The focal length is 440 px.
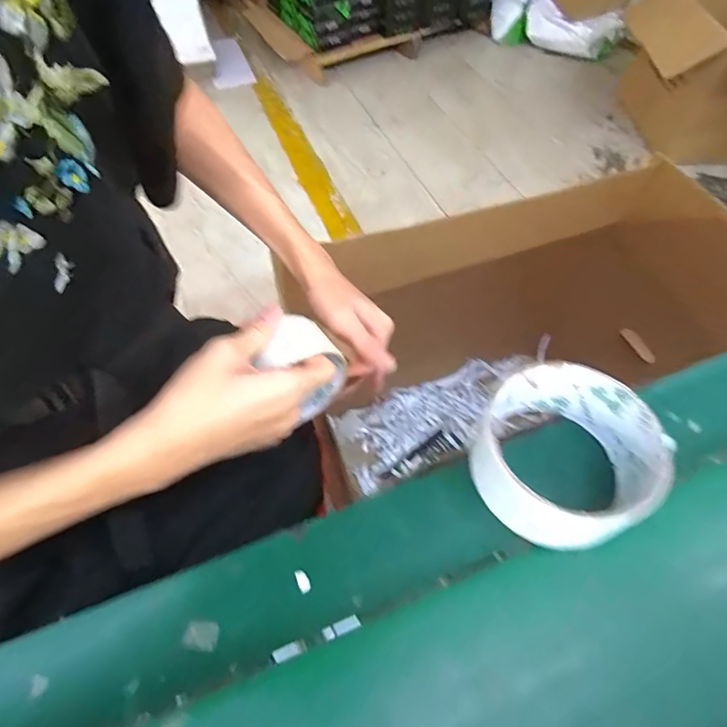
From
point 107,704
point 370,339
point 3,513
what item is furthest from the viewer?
point 370,339

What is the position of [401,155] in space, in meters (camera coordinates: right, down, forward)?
(0.141, -0.772, 1.632)

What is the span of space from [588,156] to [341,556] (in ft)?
5.626

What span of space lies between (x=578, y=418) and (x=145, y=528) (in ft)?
1.078

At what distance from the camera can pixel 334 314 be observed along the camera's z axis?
38.1 centimetres

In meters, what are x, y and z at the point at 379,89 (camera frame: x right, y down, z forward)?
(0.070, -1.198, 1.928)

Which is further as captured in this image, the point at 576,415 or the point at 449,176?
the point at 449,176

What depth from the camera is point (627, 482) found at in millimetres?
226

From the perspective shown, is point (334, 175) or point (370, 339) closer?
point (370, 339)

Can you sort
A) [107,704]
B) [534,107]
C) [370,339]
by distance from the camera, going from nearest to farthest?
[107,704]
[370,339]
[534,107]

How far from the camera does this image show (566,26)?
1.892m

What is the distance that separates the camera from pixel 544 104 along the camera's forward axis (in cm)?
182.2

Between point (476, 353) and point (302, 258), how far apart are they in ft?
2.738

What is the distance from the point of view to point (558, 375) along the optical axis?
23.1 cm

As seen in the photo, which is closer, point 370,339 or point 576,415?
point 576,415

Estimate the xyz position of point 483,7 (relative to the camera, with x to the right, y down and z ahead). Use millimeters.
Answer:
(525, -1552, 1931)

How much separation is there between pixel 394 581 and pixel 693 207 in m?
0.705

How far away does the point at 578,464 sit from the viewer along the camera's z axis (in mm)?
246

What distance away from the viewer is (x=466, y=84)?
193.1 centimetres

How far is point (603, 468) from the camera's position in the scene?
24.1cm

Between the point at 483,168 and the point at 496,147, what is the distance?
0.440ft

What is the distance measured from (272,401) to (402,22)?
214.4cm

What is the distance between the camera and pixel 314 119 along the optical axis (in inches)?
70.21
